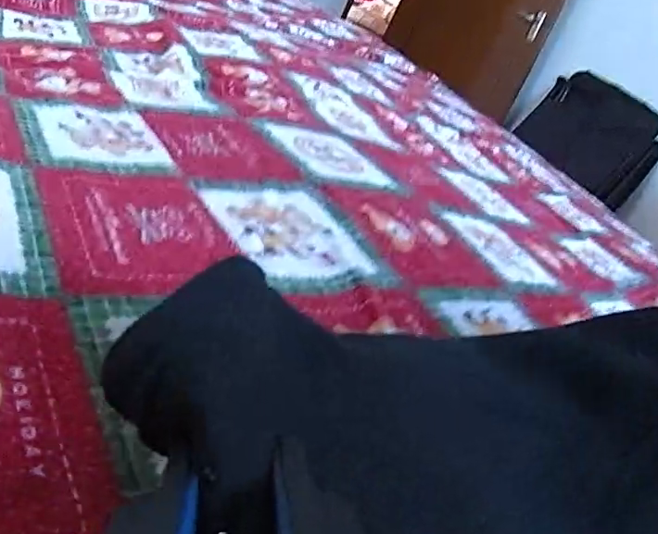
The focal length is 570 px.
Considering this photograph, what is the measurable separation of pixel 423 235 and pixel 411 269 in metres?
0.054

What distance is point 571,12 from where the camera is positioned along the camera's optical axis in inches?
93.38

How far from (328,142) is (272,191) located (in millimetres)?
128

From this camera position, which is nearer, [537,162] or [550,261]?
[550,261]

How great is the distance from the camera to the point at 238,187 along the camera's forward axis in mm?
309

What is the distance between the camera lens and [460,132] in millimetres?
739

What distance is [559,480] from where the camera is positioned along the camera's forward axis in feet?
0.543

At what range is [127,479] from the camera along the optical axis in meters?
0.135

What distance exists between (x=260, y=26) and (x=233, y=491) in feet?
2.621

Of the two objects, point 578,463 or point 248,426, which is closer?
point 248,426

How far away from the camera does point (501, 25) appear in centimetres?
255.2

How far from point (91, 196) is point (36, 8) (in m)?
0.379

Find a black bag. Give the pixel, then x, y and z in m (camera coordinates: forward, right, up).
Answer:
[596, 139], at (2.186, 1.149, 0.547)

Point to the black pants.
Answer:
(512, 426)

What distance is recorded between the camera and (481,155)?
69.5 centimetres

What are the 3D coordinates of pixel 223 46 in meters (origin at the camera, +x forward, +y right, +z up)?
(0.565, -0.105, 0.236)

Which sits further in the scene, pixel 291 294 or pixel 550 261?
pixel 550 261

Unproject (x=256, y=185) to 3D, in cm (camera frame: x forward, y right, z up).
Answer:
(31.8, -4.0, 4.6)

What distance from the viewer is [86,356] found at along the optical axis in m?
0.160
